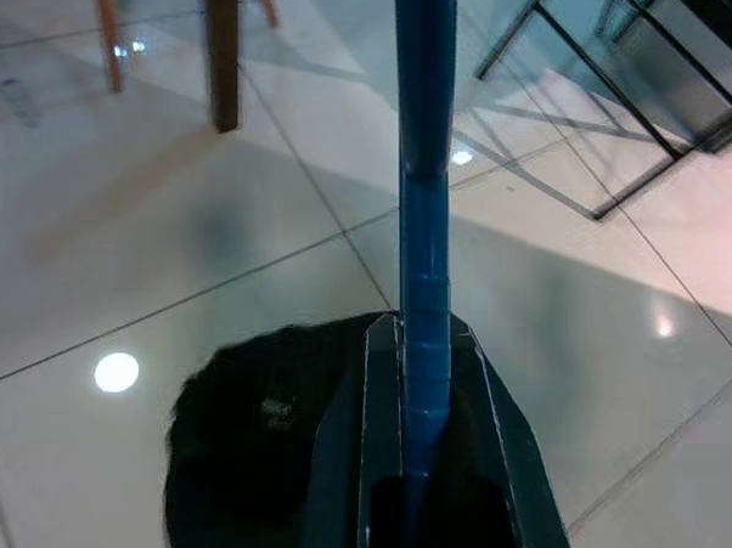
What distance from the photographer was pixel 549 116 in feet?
3.548

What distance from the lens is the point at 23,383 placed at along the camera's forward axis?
2.444 ft

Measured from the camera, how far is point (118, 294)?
31.69 inches

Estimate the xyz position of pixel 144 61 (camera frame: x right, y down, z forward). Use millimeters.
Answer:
(-418, -402, 938)

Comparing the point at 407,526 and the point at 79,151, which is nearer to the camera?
the point at 407,526

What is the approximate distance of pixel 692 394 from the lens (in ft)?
2.872

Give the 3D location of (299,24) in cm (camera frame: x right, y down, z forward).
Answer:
(-14.0, -52.9, 104.9)

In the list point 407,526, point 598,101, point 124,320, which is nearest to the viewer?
point 407,526

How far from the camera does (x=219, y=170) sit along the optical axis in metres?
0.888

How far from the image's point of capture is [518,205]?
971 mm

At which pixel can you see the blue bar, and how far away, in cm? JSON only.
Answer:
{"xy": [423, 160], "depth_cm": 7.2}

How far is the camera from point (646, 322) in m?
0.916

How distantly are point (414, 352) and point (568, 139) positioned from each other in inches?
44.26

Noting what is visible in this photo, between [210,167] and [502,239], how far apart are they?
0.550 metres

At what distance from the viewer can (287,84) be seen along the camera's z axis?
0.985m

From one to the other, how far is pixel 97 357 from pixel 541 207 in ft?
2.732

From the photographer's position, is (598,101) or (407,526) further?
(598,101)

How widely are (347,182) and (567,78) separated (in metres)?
0.618
